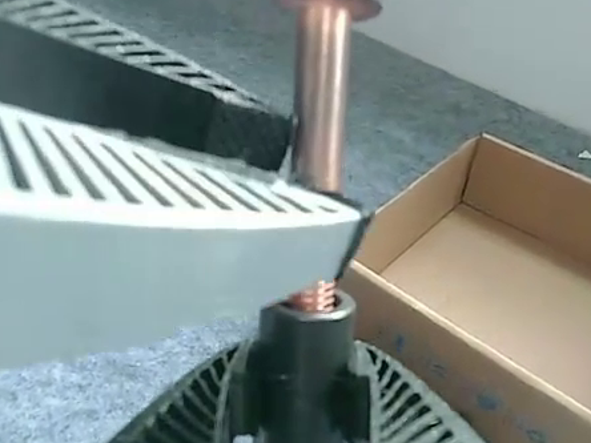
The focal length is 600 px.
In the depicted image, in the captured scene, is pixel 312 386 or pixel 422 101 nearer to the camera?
pixel 312 386

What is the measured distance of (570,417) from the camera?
212mm

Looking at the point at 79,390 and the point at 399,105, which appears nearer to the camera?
the point at 79,390

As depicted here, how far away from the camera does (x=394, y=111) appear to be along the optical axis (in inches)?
18.81

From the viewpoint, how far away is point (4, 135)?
67 mm

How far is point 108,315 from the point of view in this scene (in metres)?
0.063

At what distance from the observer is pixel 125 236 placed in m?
0.062

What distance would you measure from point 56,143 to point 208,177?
0.018 metres

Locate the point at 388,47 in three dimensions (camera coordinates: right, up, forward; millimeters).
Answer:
(87, 164, 567)

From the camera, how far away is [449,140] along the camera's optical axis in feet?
1.467

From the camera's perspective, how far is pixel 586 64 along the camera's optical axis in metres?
0.443

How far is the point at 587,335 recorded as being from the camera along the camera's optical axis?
30.4 cm

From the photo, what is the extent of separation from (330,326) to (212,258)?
0.044m

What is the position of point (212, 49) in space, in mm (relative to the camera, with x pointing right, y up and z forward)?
(-73, 152, 544)

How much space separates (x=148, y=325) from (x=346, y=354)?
5.4 cm

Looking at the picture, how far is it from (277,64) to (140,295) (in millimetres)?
486

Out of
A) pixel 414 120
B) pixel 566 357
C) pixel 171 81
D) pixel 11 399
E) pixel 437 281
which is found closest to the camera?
pixel 171 81

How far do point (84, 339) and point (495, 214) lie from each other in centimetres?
34.4

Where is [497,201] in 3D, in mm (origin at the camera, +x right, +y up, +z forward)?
(126, 13, 367)

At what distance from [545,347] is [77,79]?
0.269 metres

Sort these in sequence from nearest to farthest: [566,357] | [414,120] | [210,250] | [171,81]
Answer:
[210,250], [171,81], [566,357], [414,120]

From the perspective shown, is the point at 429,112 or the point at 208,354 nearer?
the point at 208,354

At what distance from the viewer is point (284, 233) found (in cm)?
7.6
